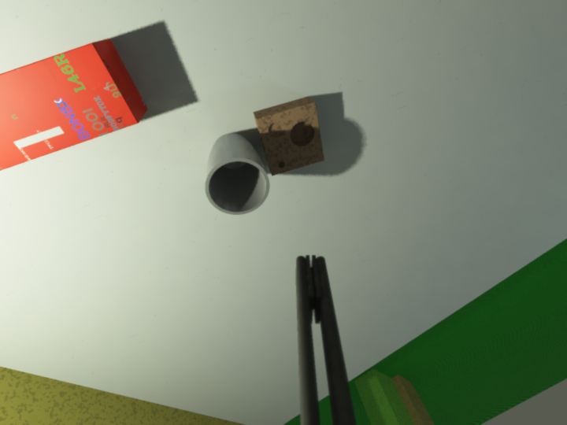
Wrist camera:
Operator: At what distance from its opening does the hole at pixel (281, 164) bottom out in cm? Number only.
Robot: 0.6
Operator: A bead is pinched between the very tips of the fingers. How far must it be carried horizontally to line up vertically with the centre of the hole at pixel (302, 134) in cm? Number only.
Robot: 7.4
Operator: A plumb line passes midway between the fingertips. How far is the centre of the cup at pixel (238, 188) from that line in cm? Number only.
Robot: 6.7
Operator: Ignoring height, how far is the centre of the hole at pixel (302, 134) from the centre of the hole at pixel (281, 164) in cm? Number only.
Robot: 4.5
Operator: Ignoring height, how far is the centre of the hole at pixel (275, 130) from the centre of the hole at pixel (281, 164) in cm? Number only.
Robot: 4.5
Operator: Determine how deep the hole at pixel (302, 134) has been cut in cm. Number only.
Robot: 1.4
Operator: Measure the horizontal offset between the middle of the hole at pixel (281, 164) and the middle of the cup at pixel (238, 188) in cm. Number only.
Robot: 6.0
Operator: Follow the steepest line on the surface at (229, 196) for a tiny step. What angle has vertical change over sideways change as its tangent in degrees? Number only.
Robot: 88
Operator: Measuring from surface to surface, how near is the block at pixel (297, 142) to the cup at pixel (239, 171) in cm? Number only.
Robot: 1.0
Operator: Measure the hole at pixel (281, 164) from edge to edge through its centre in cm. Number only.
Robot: 0.9
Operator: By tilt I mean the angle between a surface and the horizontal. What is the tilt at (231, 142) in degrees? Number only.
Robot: 85
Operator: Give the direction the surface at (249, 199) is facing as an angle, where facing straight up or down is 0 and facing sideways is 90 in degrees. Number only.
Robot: 89
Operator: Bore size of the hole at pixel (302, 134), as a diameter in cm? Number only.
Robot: 3.0
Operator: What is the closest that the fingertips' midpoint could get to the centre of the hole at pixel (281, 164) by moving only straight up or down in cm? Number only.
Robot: 8.3
